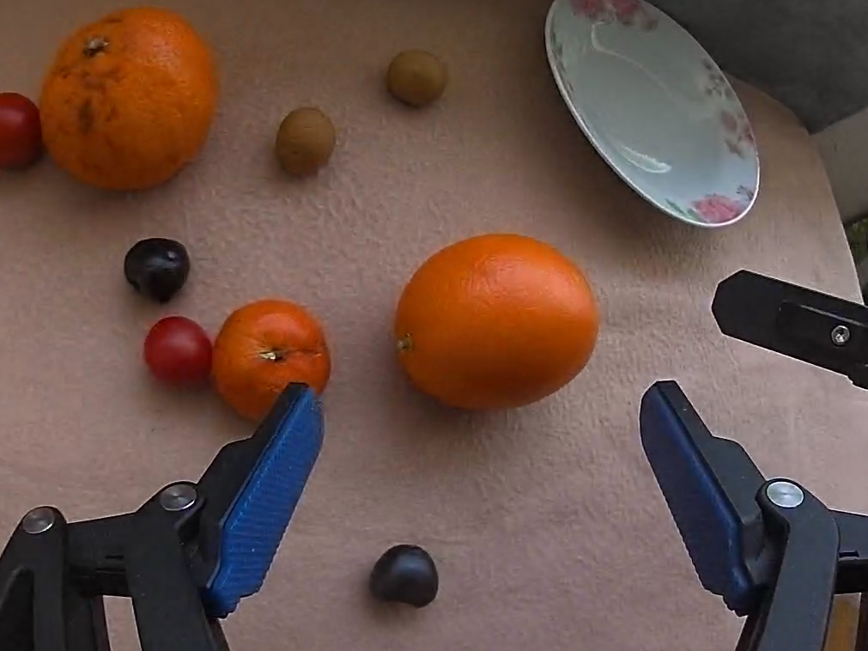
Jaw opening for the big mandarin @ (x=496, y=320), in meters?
roughly 0.071 metres
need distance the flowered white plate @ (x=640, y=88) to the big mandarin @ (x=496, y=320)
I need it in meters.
About 0.234 metres, straight-line.
